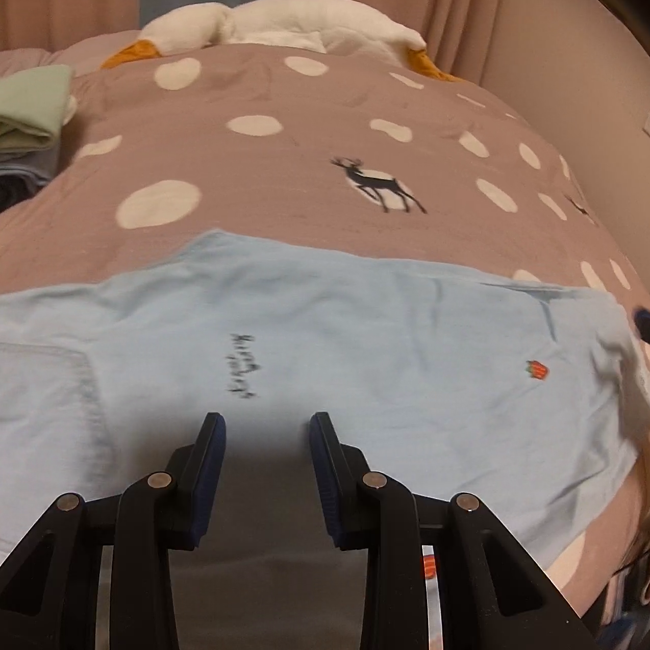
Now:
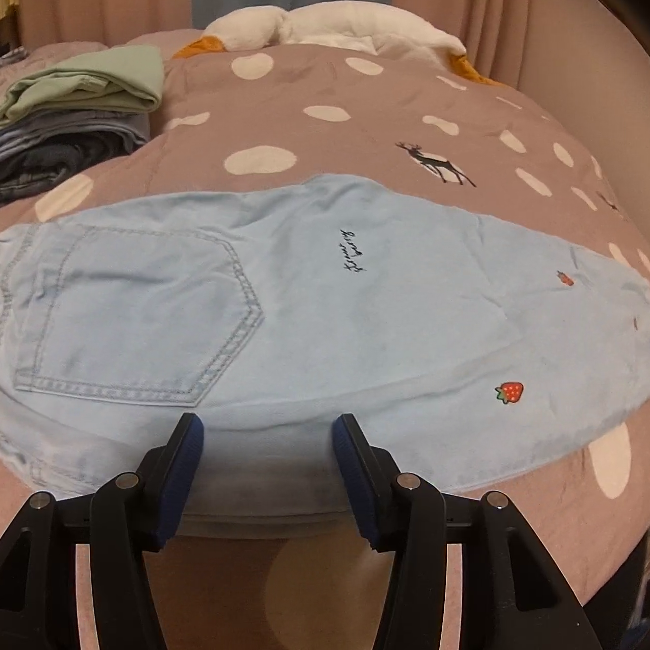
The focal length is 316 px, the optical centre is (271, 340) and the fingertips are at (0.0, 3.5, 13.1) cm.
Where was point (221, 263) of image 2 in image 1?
[66, 393]
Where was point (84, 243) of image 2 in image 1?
out of view
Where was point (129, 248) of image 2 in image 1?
out of view
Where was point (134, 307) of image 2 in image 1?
out of view
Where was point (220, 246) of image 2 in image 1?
[68, 366]
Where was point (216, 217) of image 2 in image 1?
[76, 317]
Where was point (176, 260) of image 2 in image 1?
[24, 392]
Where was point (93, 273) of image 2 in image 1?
out of view
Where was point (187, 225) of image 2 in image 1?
[45, 332]
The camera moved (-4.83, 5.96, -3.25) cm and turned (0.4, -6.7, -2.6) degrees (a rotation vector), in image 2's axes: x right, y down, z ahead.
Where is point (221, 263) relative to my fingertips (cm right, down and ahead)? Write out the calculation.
In image 1: (66, 393)
Lens distortion: large, but it mostly cancels out here
Corrected for the turn = (66, 393) rotated by (-0.4, 6.7, 2.6) degrees = (113, 384)
Disparity in y = 384 - 263 = 121 px
Pixels from centre = 384 - 340 = 44 px
Depth = (focal length · move down - pixels from centre · move ahead) / disparity = (316 · 5.96 - 44 · (-3.25)) / 121 = (1883.36 - (-143)) / 121 = 2026.36 / 121 = 16.7 cm
Right of the camera = (x - centre x) · depth / focal length = (221 - 271) · 16.7 / 316 = -2.6 cm
Down from the camera = (y - centre y) · depth / focal length = (263 - 340) · 16.7 / 316 = -4.1 cm
From the fingertips = (right, down, depth) - fingertips = (-2.6, -4.1, 16.7) - (0.0, 3.5, 13.1) = (-2.6, -7.6, 3.6) cm
Would the fingertips close on that exact spot? no
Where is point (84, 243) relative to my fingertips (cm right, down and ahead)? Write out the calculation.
In image 1: out of view, so can't triangulate
Estimated depth ≈ 14.3 cm
Right of the camera ≈ -10.1 cm
Down from the camera ≈ -5.2 cm
From the fingertips = (right, down, depth) - fingertips = (-10.1, -5.2, 14.3) - (0.0, 3.5, 13.1) = (-10.1, -8.7, 1.2) cm
Would the fingertips close on that exact spot? no
